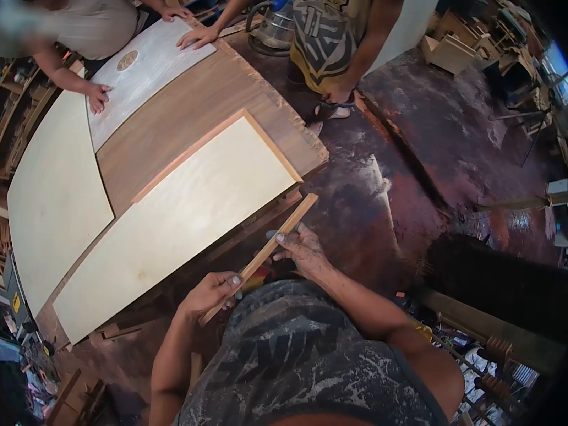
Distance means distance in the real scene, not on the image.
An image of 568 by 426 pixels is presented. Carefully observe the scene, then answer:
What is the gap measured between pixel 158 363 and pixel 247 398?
0.25 meters

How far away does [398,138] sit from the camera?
1431mm

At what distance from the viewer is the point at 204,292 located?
1.298 feet

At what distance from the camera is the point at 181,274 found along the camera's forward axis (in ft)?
3.72

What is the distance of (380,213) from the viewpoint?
4.450 feet

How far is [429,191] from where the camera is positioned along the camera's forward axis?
1343 millimetres

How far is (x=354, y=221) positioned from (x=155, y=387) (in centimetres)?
130.0

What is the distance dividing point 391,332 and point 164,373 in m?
0.44

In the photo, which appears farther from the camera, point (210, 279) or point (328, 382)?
point (210, 279)

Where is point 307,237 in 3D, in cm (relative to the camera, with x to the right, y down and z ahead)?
(4.8, 5.1, 44.7)

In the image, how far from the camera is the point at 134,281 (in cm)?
49.7

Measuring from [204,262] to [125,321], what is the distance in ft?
2.39

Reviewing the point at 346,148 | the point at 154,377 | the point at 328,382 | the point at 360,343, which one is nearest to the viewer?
the point at 328,382

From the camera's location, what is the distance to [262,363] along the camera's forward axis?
0.26 meters

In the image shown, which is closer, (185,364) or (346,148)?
(185,364)

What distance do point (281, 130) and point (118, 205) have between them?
510 millimetres

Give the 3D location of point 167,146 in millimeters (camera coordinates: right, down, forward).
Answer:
(-315, -183, 514)

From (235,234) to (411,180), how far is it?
1256 millimetres

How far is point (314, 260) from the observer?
1.356 ft

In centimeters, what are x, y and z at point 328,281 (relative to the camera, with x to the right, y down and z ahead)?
(9.2, 13.6, 41.8)

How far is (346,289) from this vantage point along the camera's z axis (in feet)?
1.34

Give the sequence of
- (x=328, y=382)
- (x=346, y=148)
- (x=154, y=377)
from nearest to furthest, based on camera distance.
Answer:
(x=328, y=382) < (x=154, y=377) < (x=346, y=148)
